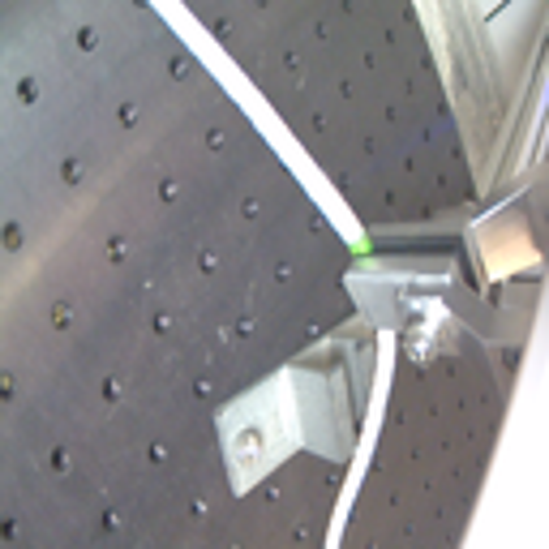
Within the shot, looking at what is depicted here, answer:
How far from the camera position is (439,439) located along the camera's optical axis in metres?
0.249

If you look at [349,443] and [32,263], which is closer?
[32,263]

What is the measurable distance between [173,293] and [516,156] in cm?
34.9

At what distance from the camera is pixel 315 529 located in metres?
0.188

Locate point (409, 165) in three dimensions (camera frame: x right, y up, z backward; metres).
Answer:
(0.075, 0.044, -0.233)

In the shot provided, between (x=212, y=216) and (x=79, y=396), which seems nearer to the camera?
(x=79, y=396)

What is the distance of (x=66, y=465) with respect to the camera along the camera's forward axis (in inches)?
4.99

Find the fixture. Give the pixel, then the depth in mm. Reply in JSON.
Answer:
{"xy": [289, 426], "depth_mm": 175}

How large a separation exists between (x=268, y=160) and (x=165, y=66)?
4.9 centimetres

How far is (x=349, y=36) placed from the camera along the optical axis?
8.01 inches

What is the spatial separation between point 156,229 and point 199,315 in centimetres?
2.7

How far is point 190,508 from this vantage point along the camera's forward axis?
0.153 m

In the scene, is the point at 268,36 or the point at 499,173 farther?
the point at 499,173

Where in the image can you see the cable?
[259,130]

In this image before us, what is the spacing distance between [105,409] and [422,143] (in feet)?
0.633

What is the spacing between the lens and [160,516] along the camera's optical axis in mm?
145

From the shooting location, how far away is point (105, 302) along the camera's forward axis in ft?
0.443

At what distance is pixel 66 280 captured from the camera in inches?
5.02

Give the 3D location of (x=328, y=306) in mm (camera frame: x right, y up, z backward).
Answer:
(25, -11, -194)
